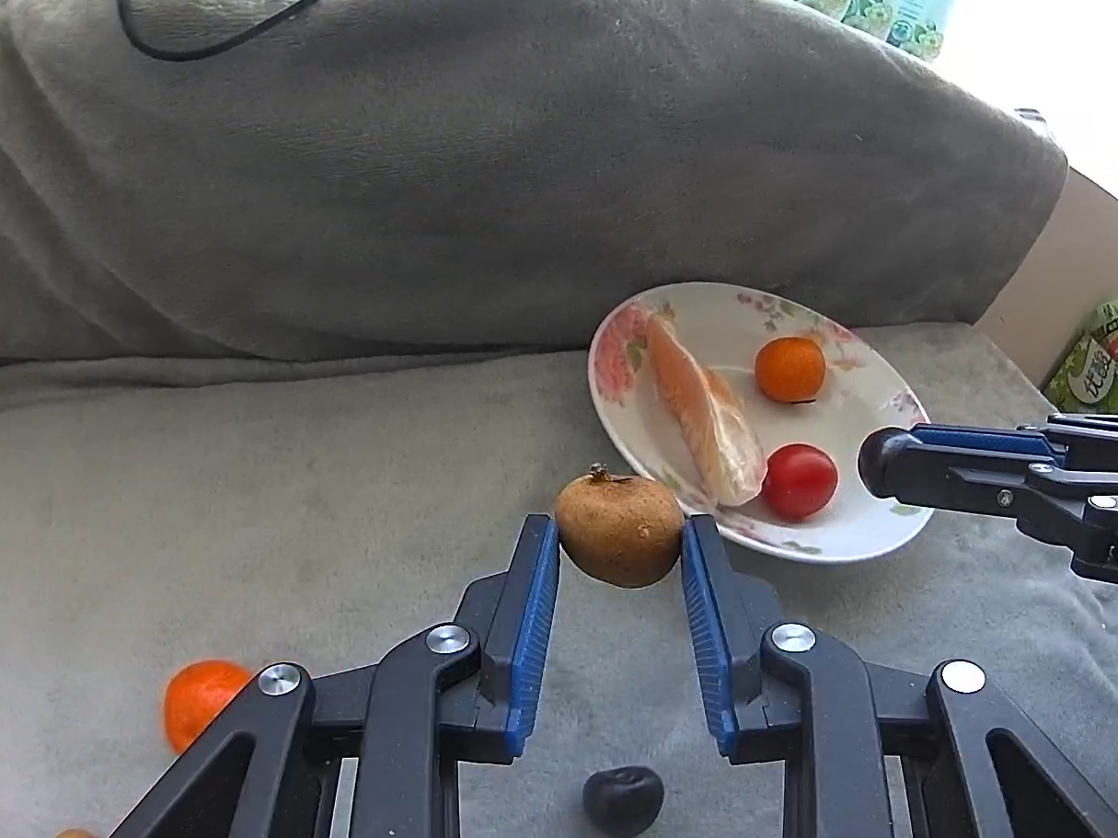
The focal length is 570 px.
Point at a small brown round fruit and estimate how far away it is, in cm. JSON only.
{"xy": [618, 523], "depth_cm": 11.5}
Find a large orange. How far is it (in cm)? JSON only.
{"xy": [199, 690], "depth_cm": 10.5}
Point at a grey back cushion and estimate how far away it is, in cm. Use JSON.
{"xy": [501, 137], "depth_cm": 19.0}
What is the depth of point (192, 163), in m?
0.15
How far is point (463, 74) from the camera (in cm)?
17.0
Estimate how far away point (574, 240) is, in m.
0.25
